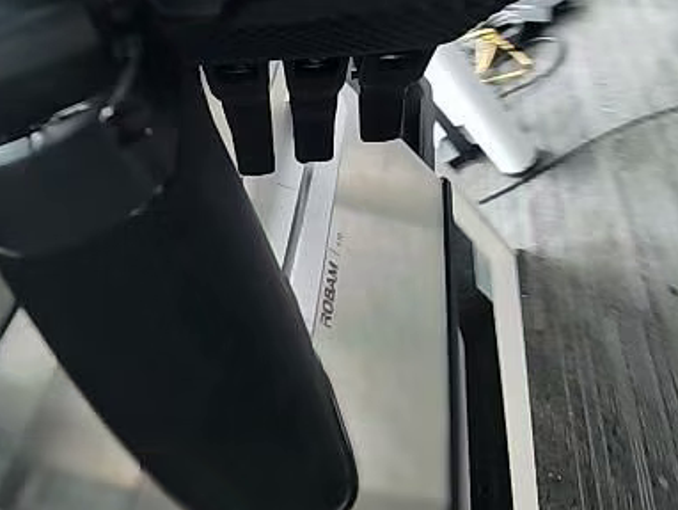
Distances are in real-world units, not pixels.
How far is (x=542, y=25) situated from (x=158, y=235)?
4.054ft

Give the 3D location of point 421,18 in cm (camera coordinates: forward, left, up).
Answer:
(6.9, -1.0, 3.0)

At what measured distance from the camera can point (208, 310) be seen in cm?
7.6

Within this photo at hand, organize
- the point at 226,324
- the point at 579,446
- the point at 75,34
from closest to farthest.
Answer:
the point at 75,34 < the point at 226,324 < the point at 579,446

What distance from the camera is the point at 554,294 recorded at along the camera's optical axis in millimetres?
769

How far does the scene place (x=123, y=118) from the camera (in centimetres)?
5.9

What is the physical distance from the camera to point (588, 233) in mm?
798

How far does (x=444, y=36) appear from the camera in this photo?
7.5 cm

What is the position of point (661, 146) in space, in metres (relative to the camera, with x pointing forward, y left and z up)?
(0.812, -0.436, 0.153)

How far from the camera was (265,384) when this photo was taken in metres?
0.088

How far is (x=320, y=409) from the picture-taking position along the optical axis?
3.93 inches

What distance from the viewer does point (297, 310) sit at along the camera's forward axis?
3.68 inches

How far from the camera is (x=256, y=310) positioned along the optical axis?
0.273 ft

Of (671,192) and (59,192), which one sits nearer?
(59,192)

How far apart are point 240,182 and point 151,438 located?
4.3 cm

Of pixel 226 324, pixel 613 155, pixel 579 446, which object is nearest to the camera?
pixel 226 324

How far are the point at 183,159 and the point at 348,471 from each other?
0.235ft

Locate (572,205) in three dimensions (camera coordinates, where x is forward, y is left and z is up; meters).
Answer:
(0.841, -0.332, 0.075)

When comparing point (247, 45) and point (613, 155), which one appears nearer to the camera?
point (247, 45)

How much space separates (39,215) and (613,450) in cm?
67.9

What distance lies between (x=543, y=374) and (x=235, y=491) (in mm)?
674

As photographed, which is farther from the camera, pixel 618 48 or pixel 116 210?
pixel 618 48

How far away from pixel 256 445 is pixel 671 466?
0.626 meters
